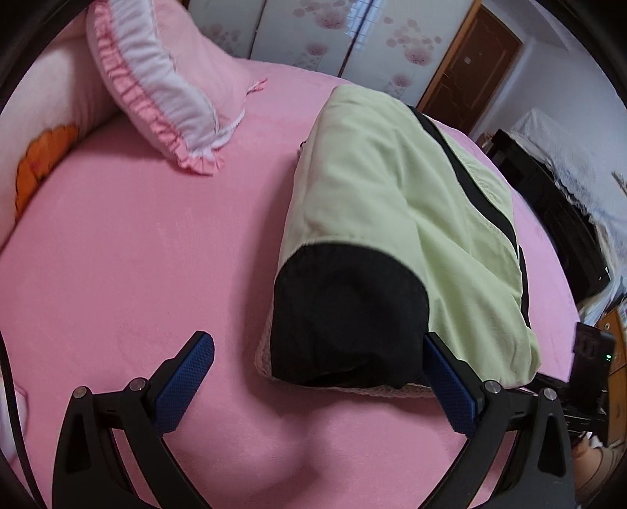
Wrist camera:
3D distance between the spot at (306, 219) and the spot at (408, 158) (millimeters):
115
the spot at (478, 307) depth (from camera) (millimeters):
141
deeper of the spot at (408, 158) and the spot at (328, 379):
spot at (408, 158)
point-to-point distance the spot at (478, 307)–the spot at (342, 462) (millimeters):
154
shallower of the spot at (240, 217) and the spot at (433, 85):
spot at (240, 217)
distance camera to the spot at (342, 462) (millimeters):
137
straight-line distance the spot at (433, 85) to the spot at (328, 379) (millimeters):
2153
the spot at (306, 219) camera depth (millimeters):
121
